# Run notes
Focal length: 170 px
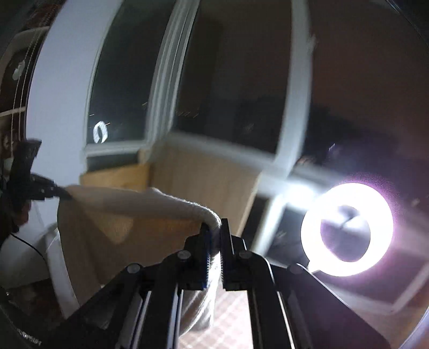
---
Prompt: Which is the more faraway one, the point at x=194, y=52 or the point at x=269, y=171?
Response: The point at x=194, y=52

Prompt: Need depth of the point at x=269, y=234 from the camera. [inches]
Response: Around 23.8 inches

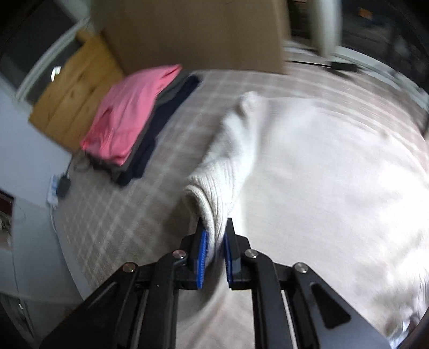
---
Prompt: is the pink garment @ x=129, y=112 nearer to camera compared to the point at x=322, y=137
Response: No

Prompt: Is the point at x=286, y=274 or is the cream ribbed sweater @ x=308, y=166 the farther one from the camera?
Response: The cream ribbed sweater @ x=308, y=166

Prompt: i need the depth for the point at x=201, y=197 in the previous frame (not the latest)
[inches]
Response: Around 27.3 inches

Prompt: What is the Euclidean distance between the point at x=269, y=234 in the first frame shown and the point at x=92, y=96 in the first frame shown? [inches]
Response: Around 39.4 inches

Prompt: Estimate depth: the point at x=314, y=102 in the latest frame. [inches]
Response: Around 7.1 inches

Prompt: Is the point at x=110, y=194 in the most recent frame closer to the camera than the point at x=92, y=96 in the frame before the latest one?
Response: Yes

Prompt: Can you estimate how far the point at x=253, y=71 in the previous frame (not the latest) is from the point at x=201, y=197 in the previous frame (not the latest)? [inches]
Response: Around 22.6 inches

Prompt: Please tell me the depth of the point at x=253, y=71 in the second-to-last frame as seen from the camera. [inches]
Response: Around 21.5 inches

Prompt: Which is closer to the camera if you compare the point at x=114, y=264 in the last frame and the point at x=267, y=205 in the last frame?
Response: The point at x=267, y=205 in the last frame

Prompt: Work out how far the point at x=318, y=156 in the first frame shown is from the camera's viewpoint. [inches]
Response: Around 18.7 inches

